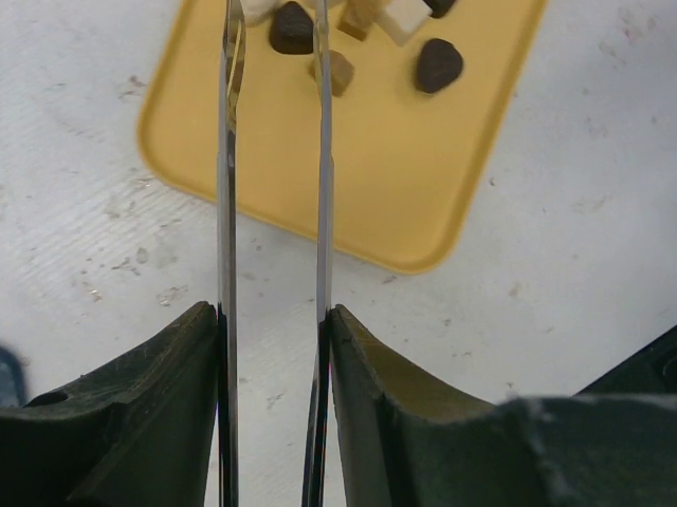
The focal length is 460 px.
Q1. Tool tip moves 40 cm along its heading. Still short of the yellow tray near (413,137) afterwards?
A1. no

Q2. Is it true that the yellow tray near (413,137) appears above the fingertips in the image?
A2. Yes.

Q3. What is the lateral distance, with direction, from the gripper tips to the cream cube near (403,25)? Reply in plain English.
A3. Measured sideways from the fingers, the position of the cream cube near (403,25) is 7.7 cm to the right.

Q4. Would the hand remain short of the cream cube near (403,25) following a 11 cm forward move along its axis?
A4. yes

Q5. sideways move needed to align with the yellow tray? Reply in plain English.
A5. The lateral offset of the yellow tray from the gripper fingertips is 8.9 cm to the right.

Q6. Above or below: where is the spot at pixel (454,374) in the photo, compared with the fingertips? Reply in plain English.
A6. The spot at pixel (454,374) appears below the fingertips in the photo.

